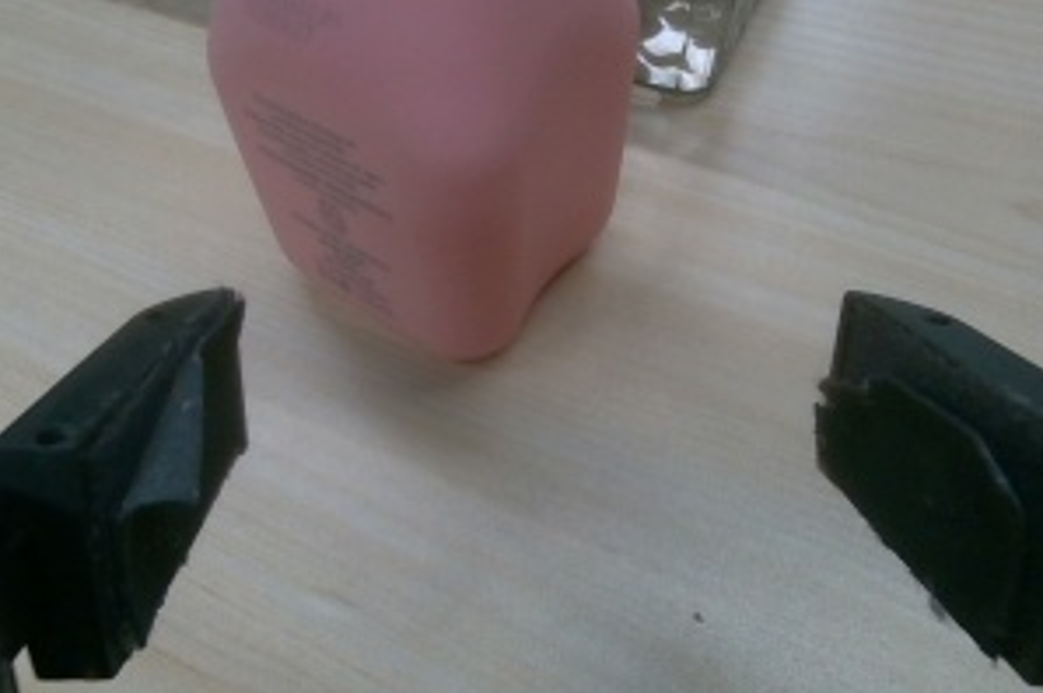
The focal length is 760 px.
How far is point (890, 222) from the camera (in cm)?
19.5
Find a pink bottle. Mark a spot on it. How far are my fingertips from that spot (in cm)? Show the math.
Where the fingertips would meet: pixel (521, 320), depth ~ 11.2 cm
Pink bottle: pixel (421, 26), depth ~ 11.2 cm
Ahead = object depth - fingertip depth = 11.2 - 11.2 = 0.0 cm
Right of the fingertips ~ -1.5 cm
Down from the fingertips ~ -4.3 cm
Total distance = sqrt(ahead**2 + right**2 + down**2) = sqrt(0.0**2 + (-1.5)**2 + (-4.3)**2) = 4.6 cm
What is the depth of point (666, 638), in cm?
13.8
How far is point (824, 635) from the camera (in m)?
0.136
